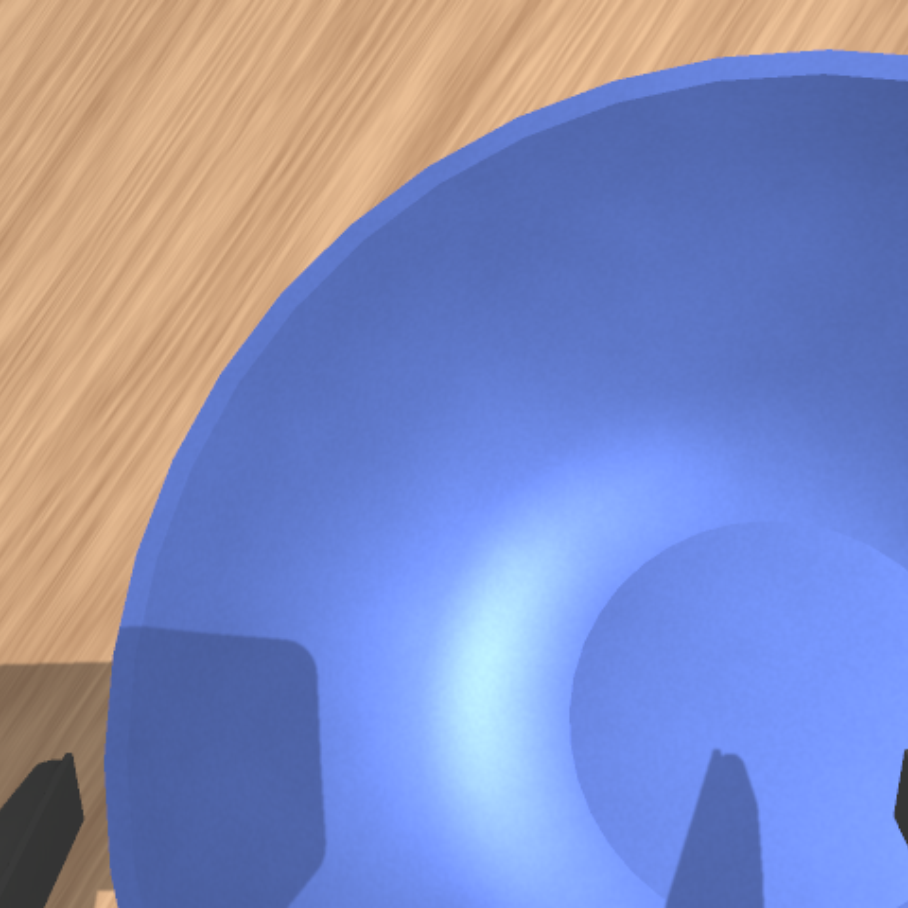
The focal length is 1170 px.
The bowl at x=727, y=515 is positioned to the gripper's right.
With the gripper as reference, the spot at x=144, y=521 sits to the left.
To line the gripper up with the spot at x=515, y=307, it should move 0.00 m right and 0.03 m up.
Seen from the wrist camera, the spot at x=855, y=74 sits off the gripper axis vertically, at 0.06 m up.
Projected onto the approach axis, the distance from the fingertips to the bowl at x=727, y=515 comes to 0.05 m.
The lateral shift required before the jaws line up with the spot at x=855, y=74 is 0.04 m right.
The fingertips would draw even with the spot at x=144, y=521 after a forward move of 0.09 m.
